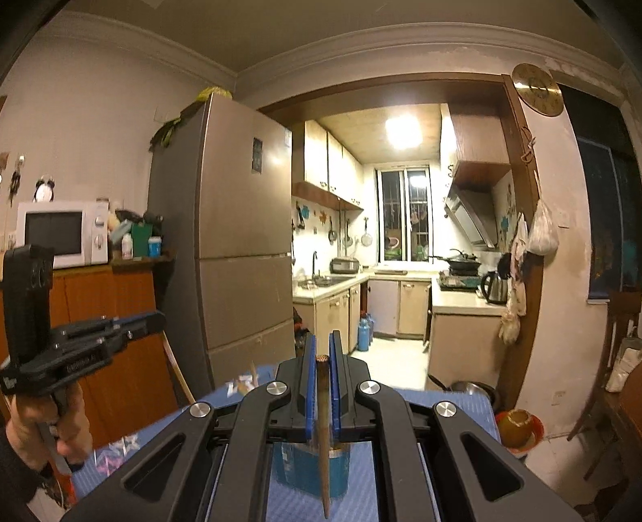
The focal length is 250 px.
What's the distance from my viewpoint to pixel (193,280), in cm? Roughly 87.2 cm from the viewpoint.
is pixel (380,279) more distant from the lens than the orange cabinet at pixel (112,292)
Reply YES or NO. YES
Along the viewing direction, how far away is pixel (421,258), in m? I'd say 3.307 m.
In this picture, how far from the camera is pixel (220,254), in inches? 36.3 in from the camera.
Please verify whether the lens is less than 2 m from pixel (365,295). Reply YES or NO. NO
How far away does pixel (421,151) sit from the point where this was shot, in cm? I'd estimate 277.5 cm.
